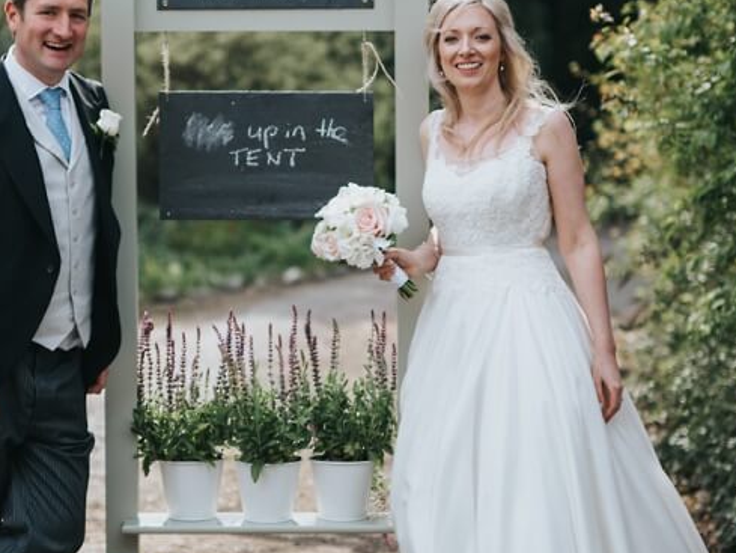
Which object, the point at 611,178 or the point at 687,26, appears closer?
the point at 687,26

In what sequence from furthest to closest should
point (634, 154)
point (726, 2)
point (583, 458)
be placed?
1. point (634, 154)
2. point (726, 2)
3. point (583, 458)

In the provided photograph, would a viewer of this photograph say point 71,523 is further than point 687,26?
No

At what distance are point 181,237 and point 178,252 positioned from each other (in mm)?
427

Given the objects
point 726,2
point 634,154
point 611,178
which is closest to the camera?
point 726,2

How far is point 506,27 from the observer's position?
4.80m

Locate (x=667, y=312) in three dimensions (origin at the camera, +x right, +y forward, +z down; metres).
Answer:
(1.38, 7.93, 0.16)

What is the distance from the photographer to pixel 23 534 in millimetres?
4626

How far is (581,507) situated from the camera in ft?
15.1

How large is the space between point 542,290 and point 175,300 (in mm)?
9743

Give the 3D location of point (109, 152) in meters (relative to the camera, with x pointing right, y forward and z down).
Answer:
(-0.73, 4.76, -0.35)

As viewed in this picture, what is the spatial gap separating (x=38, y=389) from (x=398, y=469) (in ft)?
3.37

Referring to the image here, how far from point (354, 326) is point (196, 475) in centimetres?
750

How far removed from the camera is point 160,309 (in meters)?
13.7

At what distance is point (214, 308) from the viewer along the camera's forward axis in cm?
1406

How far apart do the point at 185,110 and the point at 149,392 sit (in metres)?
0.86

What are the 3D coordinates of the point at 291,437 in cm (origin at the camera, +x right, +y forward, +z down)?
(-22, 490, 46)

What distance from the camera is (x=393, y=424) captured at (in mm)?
4991

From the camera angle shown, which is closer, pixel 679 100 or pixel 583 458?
pixel 583 458

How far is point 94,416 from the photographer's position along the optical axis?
9.84 m

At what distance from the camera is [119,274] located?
4.94m

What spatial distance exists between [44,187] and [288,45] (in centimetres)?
1267

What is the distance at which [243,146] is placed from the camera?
4860 millimetres
